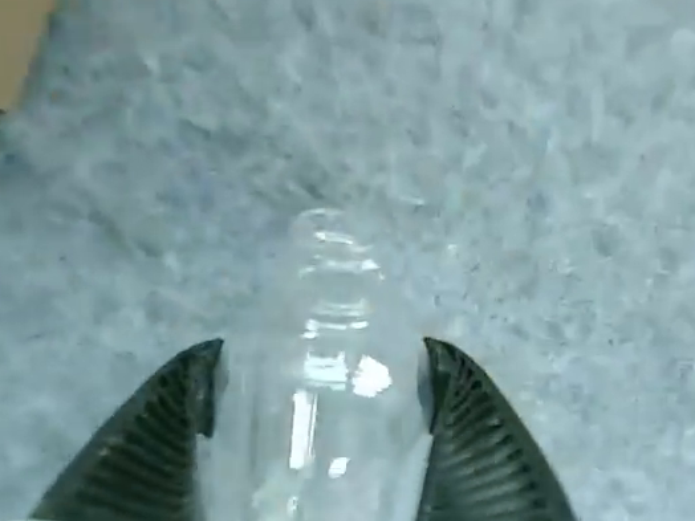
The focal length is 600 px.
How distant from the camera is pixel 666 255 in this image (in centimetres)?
16.6

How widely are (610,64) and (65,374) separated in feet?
0.505

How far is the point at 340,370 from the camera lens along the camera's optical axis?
139 millimetres

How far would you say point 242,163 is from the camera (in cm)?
13.8

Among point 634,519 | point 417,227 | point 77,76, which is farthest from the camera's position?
point 634,519

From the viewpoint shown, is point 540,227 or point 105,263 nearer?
point 105,263

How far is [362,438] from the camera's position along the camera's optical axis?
0.464 ft

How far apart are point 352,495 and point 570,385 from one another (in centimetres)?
6.7

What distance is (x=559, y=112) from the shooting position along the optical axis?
0.154 metres

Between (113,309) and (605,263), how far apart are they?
0.126 metres

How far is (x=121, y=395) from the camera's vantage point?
139 mm

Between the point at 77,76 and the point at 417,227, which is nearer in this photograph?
the point at 77,76

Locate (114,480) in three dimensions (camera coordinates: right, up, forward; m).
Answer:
(-0.033, -0.031, 0.085)

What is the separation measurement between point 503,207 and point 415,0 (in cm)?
5.5

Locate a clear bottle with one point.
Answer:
[328,273]

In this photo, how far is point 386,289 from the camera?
0.483ft

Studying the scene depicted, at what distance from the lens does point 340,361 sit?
13.8 centimetres

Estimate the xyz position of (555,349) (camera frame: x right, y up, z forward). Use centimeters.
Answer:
(5.5, -2.4, 16.2)
